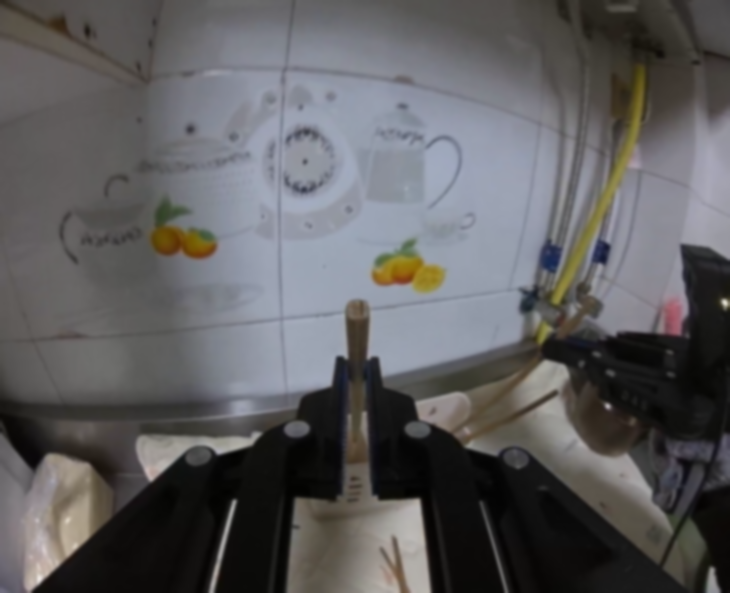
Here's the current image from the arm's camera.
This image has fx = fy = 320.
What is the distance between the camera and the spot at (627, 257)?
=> 48.8 cm
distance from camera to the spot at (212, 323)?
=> 30.5 cm
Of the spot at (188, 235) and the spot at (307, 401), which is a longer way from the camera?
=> the spot at (188, 235)
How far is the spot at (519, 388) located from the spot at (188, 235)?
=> 56.4 cm
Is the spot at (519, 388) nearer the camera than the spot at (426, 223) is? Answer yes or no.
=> no
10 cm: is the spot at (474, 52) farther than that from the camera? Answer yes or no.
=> yes
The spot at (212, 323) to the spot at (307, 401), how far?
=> 25.3 cm
